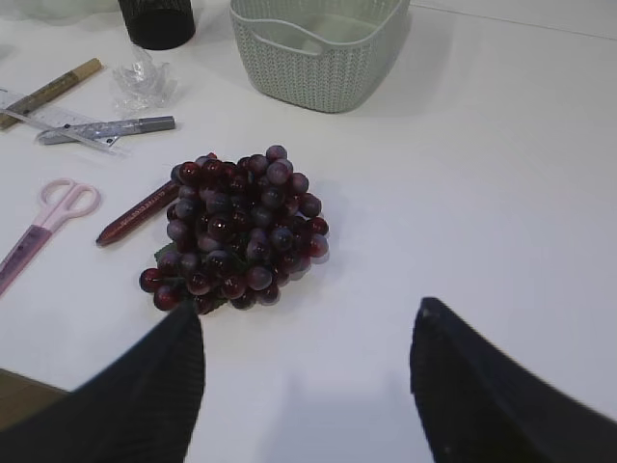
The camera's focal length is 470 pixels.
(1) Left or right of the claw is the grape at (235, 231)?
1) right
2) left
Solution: 2) left
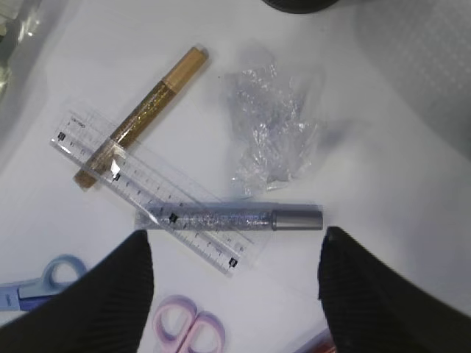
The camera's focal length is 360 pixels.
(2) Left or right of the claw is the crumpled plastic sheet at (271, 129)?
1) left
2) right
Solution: 2) right
